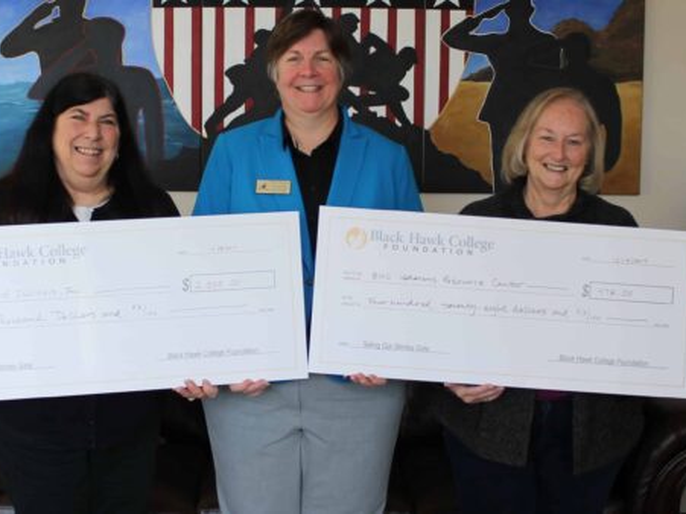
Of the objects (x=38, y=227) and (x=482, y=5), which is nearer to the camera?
(x=38, y=227)

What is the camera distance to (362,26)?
2.95m

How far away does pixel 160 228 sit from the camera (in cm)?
165

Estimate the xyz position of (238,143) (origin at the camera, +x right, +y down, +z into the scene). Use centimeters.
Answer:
(-24, -26, 178)

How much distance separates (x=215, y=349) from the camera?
169 cm

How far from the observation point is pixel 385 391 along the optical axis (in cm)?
179

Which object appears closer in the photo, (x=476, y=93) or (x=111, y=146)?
(x=111, y=146)

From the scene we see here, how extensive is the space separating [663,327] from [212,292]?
0.98 m

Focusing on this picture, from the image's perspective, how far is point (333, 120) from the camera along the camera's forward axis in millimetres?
1801

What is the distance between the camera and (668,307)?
1.71 meters

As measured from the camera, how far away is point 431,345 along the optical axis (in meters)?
1.71

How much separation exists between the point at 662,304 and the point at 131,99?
208cm

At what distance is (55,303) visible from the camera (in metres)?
1.63

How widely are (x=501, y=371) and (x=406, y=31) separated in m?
1.69

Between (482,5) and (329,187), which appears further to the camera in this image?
(482,5)

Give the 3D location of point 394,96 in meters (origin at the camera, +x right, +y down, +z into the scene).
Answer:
(0.20, -0.61, 2.98)

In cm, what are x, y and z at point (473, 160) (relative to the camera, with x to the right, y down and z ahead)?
(50, -37, 301)

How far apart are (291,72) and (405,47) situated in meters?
1.32

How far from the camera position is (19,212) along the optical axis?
5.31 feet

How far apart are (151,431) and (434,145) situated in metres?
1.71

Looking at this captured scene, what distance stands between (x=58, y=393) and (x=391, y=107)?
5.91ft
